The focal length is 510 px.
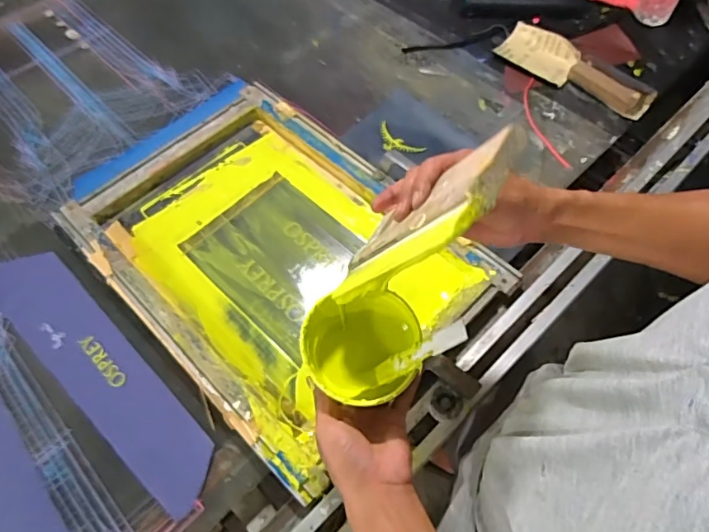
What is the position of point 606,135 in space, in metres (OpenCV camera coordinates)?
(0.398, -0.206, 0.799)

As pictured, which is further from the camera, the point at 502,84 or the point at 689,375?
the point at 502,84

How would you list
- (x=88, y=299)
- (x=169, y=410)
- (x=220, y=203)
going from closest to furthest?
(x=169, y=410) < (x=88, y=299) < (x=220, y=203)

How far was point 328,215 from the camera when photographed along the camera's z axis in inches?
29.66

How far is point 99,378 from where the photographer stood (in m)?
0.634

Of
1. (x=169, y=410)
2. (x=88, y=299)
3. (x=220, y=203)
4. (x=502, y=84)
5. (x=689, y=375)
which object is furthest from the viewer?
(x=502, y=84)

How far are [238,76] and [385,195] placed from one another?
0.544m

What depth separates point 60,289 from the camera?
0.688 meters

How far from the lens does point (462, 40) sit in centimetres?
92.3

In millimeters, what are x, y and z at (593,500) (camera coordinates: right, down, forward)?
(131, 128, 278)

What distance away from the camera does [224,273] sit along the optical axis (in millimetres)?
704

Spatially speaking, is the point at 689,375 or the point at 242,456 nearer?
the point at 689,375

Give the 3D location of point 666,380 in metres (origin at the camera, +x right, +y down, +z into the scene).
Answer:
(0.162, 0.059, 0.263)

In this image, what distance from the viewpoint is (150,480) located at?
1.884 ft

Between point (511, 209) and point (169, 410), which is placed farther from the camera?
point (169, 410)

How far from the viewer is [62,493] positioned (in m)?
0.567

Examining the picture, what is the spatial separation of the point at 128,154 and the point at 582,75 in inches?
29.56

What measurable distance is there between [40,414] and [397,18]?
0.863 m

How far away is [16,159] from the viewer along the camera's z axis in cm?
80.4

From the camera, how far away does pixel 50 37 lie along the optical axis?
37.32 inches

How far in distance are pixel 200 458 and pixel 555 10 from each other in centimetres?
95.0

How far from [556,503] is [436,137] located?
623 millimetres

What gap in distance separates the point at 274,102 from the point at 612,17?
0.638 metres
